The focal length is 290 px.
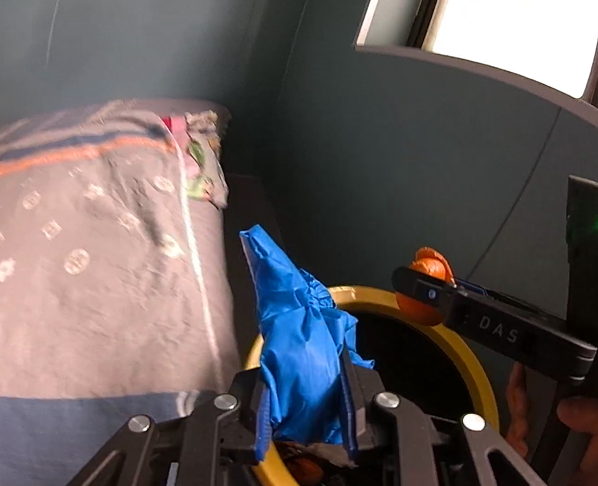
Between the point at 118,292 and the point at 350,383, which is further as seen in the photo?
the point at 118,292

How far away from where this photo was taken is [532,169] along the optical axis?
27.1cm

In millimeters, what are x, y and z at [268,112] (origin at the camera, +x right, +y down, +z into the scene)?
(-179, -768, 1550)

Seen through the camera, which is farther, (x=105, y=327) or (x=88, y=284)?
(x=88, y=284)

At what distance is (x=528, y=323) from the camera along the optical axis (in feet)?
0.30

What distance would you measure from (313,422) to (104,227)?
463mm

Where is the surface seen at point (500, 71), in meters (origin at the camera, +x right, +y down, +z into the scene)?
(0.299, -0.276, 0.293)

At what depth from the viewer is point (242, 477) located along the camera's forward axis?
0.619ft

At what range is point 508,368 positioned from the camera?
28.6 centimetres

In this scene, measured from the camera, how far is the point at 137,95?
4.123 feet

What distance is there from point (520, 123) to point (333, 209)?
1.967 feet

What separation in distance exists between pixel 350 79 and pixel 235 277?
788mm

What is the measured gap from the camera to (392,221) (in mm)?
572

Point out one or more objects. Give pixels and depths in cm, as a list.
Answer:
- crumpled blue bag (301, 347): 9.5 cm
- yellow-rimmed bin (416, 372): 31.6 cm

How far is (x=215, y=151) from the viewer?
2.639 ft

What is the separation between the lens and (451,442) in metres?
0.06

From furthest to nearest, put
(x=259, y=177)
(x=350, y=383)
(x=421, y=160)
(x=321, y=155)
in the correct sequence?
(x=259, y=177) > (x=321, y=155) > (x=421, y=160) > (x=350, y=383)

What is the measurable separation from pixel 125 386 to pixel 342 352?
240 millimetres
